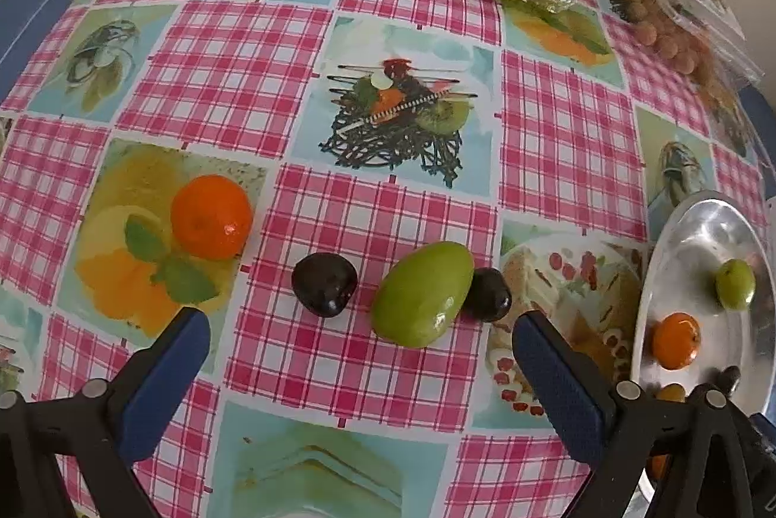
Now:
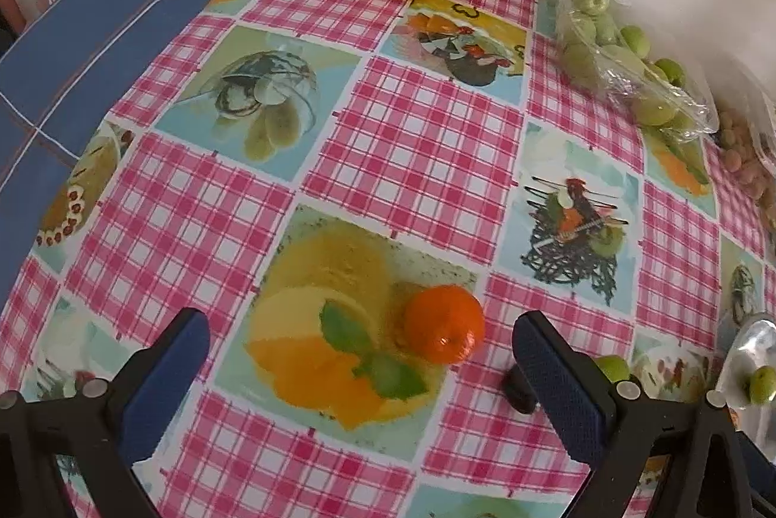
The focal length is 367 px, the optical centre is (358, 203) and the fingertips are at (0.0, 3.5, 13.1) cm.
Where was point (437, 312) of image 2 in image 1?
[186, 199]
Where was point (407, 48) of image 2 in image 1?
out of view
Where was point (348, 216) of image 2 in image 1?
[148, 139]
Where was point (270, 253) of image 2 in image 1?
[92, 184]
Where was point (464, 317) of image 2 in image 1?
[208, 201]
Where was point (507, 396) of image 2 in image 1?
[298, 297]
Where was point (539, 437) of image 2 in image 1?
[367, 351]
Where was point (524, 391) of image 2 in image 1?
[314, 289]
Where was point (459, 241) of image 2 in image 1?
[247, 140]
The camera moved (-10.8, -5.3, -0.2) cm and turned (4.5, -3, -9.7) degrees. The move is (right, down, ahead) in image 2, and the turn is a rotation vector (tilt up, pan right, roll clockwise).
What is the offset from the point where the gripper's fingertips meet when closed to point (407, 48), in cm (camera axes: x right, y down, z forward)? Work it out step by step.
Match in image 1: out of view, so can't triangulate
Estimated depth ≈ 27.0 cm
Right of the camera ≈ 3.9 cm
Down from the camera ≈ -12.3 cm
From the fingertips = (right, down, depth) - fingertips = (3.9, -12.3, 27.0) - (0.0, 3.5, 13.1) = (3.9, -15.8, 13.9) cm
Between the fingers? no
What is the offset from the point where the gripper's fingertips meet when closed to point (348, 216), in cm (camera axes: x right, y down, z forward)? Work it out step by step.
Match in image 1: (148, 139)
Lens distortion: too large to triangulate
Estimated depth ≈ 21.4 cm
Right of the camera = (x - centre x) · depth / focal length = (348 - 358) · 21.4 / 367 = -0.6 cm
Down from the camera = (y - centre y) · depth / focal length = (216 - 203) · 21.4 / 367 = 0.8 cm
From the fingertips = (right, down, depth) - fingertips = (-0.6, 0.8, 21.4) - (0.0, 3.5, 13.1) = (-0.6, -2.7, 8.3) cm
Between the fingers? no
